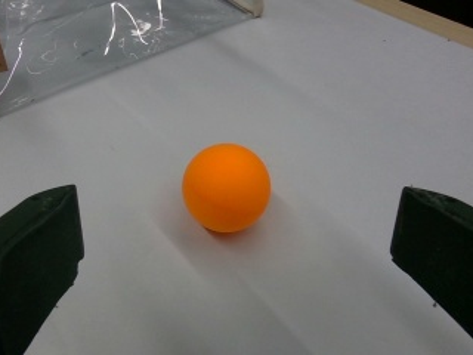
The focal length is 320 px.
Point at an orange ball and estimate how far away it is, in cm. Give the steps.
Pixel: (226, 182)
Endpoints: (182, 187), (269, 187)
Apparent size = 269 - 182 = 87 px
Actual size ~ 3.8 cm
Depth = focal length * actual size / apparent size = 320 * 3.8 / 87 = 14.0 cm
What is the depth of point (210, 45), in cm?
26.6
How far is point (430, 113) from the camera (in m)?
0.218
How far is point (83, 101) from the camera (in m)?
0.215
